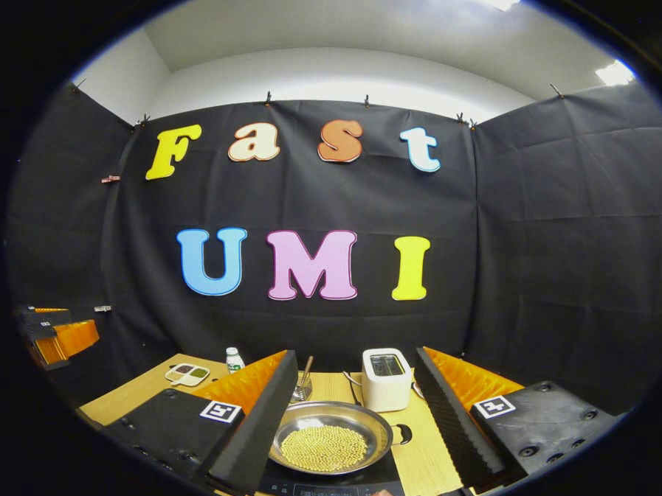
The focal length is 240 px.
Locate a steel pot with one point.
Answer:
[331, 438]

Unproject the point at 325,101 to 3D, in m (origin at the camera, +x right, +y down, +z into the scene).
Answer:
(-0.052, -0.936, 1.103)

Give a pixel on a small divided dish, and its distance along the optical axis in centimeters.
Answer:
(187, 374), 66.7 centimeters

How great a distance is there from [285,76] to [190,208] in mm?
1182

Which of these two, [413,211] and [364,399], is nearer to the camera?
[364,399]

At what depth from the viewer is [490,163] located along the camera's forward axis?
0.992m

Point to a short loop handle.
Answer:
[401,433]

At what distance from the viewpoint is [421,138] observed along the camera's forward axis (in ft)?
3.569

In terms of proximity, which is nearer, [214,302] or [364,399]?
[364,399]

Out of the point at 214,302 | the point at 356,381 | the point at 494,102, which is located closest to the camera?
the point at 356,381

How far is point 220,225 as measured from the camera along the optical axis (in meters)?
0.966

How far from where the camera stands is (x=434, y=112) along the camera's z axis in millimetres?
1260

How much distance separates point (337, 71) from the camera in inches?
51.18

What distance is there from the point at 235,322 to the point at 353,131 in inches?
46.35

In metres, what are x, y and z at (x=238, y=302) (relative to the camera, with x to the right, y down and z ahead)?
(-0.407, 0.268, 0.961)

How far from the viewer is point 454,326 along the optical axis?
986 millimetres

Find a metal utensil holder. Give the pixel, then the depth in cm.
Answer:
(305, 388), 61.4 cm

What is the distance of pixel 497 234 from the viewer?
3.041ft

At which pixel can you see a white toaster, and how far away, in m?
[384, 376], 0.526 m

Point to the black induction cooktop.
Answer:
[352, 487]

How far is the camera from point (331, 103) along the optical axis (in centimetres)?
111.4

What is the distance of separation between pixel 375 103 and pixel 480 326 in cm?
157.2

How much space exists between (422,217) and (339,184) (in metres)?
0.416
